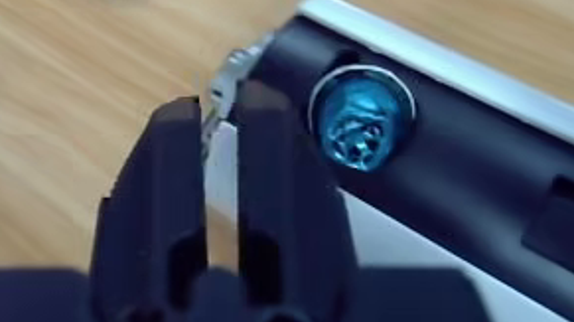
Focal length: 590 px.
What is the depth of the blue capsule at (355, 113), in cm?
19.3
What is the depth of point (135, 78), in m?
0.470
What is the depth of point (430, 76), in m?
0.206
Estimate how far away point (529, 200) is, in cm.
18.2
